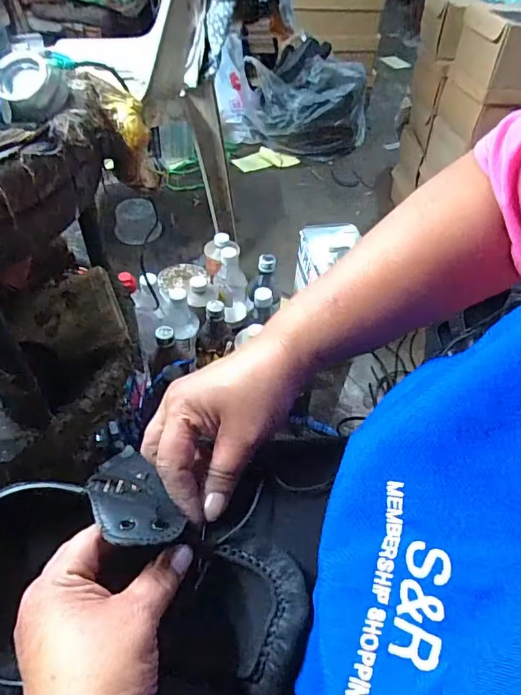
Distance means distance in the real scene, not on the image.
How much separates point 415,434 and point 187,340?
27.31 inches

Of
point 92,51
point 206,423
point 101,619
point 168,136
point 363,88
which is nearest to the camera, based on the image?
point 101,619

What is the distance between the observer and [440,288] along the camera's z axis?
0.311m

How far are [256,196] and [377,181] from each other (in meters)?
0.387

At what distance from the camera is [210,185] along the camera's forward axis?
3.414ft

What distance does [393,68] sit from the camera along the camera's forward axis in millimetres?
2102

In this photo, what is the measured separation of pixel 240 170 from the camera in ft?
4.812

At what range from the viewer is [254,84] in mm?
1528

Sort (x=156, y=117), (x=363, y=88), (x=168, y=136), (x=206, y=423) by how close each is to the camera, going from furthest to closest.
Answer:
(x=363, y=88) > (x=168, y=136) > (x=156, y=117) > (x=206, y=423)

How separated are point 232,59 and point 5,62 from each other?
1344 mm

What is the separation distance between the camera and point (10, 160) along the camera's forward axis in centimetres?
34.4

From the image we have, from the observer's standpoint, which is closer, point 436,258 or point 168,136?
point 436,258

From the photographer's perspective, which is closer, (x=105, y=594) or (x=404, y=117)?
(x=105, y=594)

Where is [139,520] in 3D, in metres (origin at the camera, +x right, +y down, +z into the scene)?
(-0.067, 0.096, 0.266)

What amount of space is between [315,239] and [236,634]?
693mm

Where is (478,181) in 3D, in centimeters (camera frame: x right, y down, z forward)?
(13.3, -10.1, 29.2)

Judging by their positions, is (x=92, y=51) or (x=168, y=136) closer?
(x=92, y=51)

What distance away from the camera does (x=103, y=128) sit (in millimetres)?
443

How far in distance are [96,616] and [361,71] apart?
5.366 ft

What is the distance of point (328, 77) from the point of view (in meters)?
1.470

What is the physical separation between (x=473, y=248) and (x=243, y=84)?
56.42 inches

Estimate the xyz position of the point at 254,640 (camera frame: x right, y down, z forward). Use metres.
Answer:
(-0.004, 0.171, 0.281)

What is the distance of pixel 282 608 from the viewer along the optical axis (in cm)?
26.3
